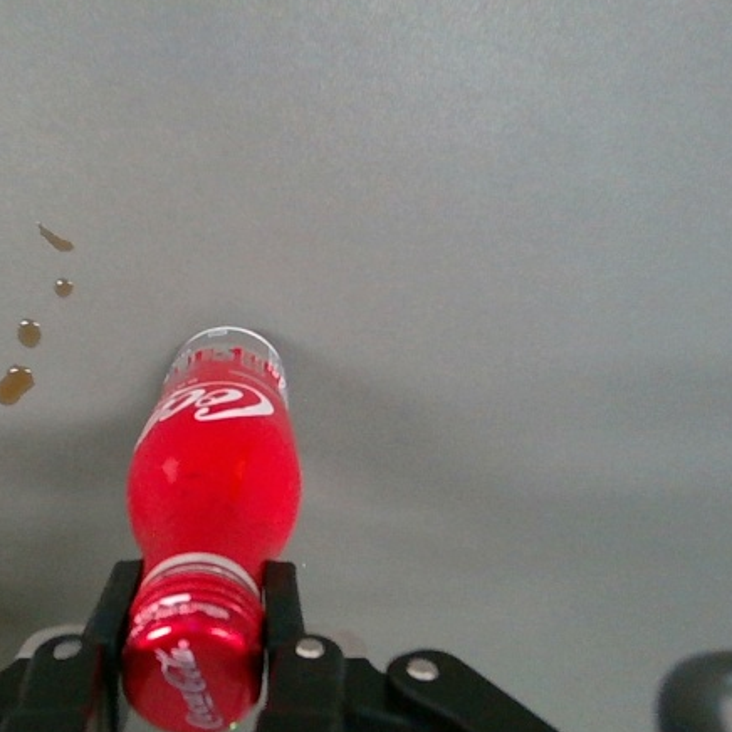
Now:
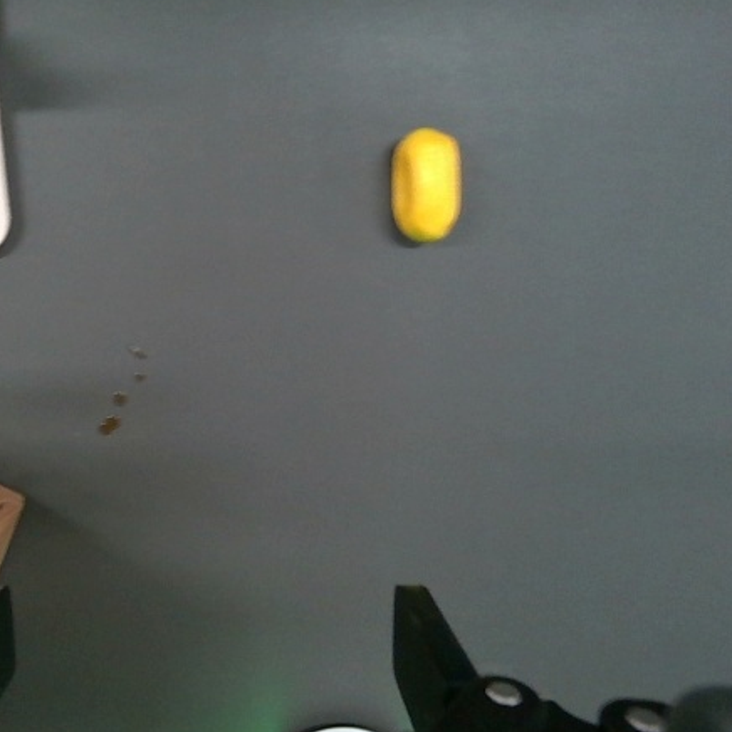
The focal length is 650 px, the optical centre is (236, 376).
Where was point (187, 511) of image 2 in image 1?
hidden
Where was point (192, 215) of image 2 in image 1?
out of view
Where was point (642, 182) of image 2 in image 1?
out of view
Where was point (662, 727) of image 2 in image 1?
on the gripper
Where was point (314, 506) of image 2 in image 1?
[402, 516]
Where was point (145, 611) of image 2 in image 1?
hidden
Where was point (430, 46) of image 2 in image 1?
out of view
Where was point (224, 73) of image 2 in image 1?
out of view
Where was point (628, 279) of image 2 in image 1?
out of view
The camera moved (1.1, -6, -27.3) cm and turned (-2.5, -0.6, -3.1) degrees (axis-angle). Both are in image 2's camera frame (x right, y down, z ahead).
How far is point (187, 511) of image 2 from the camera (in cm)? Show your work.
Same point in image 1: hidden, so can't triangulate
Depth by eye ≈ 60.8 cm
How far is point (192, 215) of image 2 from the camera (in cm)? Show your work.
Same point in image 1: out of view, so can't triangulate
Depth by eye ≈ 52.9 cm
